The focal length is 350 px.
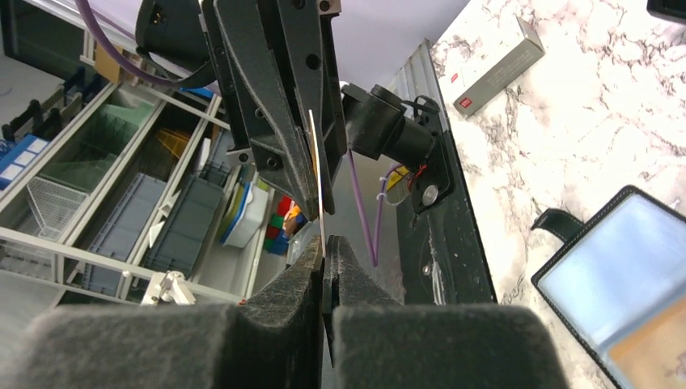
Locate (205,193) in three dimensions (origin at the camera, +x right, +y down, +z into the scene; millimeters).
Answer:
(-860, -22, 2152)

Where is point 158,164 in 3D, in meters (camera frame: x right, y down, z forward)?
(-1.262, -0.221, 2.346)

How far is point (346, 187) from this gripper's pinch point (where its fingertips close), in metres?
0.61

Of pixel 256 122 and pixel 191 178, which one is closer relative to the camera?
pixel 256 122

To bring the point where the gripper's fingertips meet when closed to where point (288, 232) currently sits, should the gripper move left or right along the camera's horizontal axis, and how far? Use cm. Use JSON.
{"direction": "left", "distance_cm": 14.0}

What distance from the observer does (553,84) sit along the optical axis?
35.7cm

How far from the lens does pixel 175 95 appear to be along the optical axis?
2489 millimetres

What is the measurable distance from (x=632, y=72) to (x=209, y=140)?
260.8 cm

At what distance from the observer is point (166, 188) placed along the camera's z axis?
2167 mm

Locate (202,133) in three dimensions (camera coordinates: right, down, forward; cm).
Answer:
(-105.4, -46.8, 257.5)

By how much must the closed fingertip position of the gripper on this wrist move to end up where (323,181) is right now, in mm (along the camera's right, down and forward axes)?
(-3, -25, 9)

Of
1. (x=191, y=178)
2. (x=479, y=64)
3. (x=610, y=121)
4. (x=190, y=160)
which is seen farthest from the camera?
(x=190, y=160)

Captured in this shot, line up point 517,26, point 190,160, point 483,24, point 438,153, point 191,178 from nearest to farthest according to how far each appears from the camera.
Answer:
point 517,26
point 438,153
point 483,24
point 191,178
point 190,160

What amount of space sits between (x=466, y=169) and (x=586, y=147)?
0.474 feet

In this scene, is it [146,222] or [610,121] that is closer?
[610,121]

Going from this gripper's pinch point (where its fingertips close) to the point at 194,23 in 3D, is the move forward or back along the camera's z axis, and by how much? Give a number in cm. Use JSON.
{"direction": "forward", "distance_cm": 9.6}

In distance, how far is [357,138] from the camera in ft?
1.46

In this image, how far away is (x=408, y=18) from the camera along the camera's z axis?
0.65 m

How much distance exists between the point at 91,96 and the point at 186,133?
62.5cm

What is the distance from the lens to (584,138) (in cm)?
30.4

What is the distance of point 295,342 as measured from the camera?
0.159ft

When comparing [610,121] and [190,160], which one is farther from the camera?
[190,160]

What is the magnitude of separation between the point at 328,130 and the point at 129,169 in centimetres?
238.0

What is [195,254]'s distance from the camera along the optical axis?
1923 mm

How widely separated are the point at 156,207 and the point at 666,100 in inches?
89.08

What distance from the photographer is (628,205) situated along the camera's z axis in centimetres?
24.3

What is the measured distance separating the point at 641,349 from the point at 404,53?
62.7 cm
